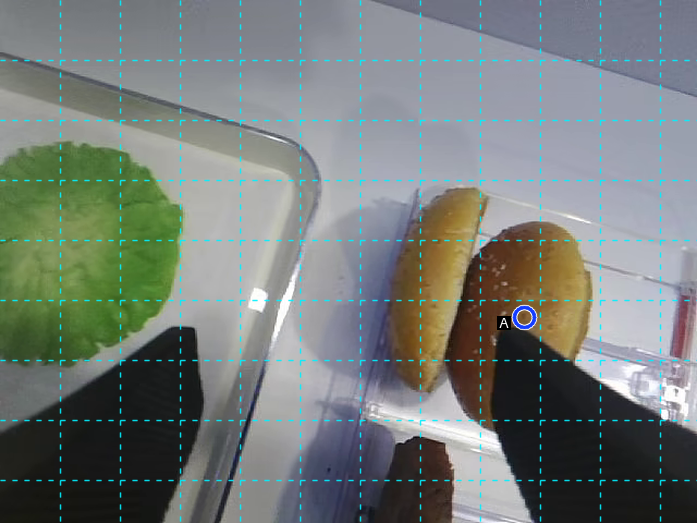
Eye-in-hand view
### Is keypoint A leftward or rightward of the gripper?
right

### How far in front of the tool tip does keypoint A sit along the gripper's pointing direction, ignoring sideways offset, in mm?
76 millimetres

